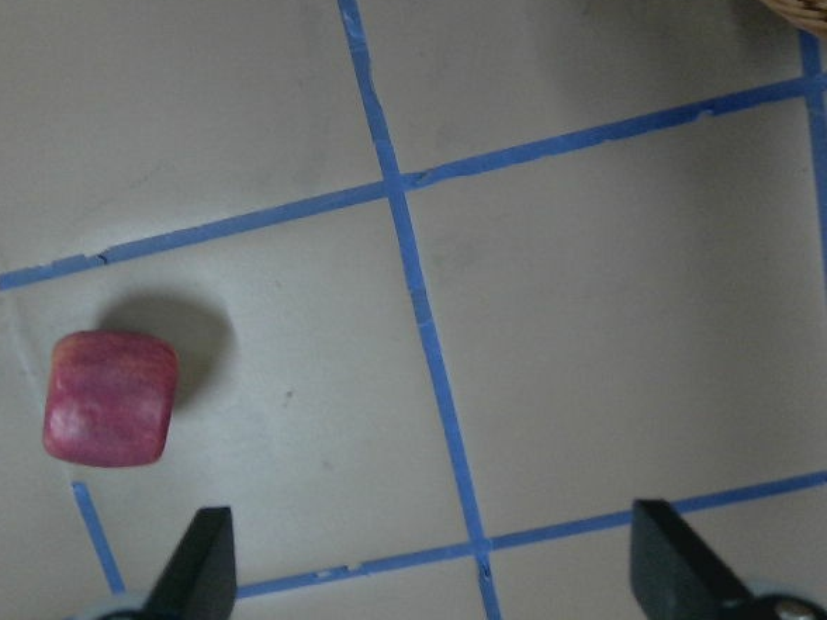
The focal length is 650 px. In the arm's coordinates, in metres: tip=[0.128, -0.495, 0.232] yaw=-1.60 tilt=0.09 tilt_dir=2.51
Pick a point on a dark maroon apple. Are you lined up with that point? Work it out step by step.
Dark maroon apple: at (113, 380)
Where the gripper would land: (419, 315)
Error right in the image ~ -0.173 m
Error up in the image ~ -0.028 m
Image right, in the arm's axes = (cos(yaw), sin(yaw)) = (cos(-1.60), sin(-1.60)) = (-0.029, -1.000)
Image up, in the arm's axes = (-sin(yaw), cos(yaw)) = (1.000, -0.029)
Move = error right * image right + error up * image up = -0.173 * (-0.029, -1.000) + (-0.028) * (1.000, -0.029) = (-0.023, 0.174) m
New position = tip + move = (0.128, -0.495) + (-0.023, 0.174) = (0.105, -0.321) m
Length of the move = sqrt((-0.023)**2 + 0.174**2) = 0.176 m
Lined up (within 0.02 m)? 0.176 >= 0.02, so no
